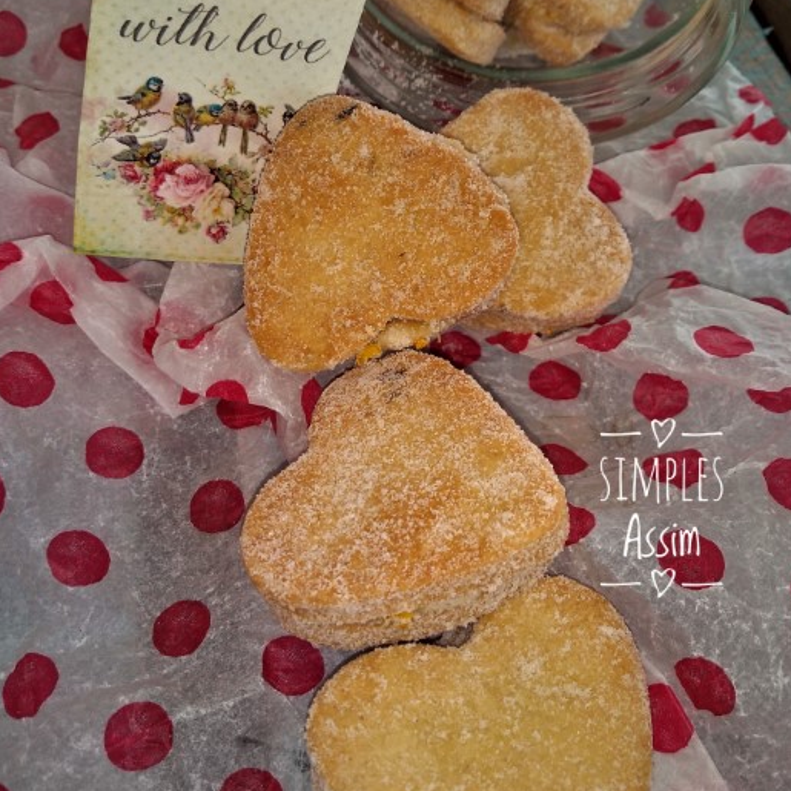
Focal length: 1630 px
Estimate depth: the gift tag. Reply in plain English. Approximately 30.9 cm.
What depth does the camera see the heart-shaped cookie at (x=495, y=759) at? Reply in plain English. Its depth is about 28.7 cm.
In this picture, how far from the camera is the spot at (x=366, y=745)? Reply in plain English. About 28.9 cm.
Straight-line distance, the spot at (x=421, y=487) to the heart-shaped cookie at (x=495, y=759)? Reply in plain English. Somewhere around 5.0 cm.
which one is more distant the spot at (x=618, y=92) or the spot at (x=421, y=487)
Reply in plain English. The spot at (x=618, y=92), it's more distant.
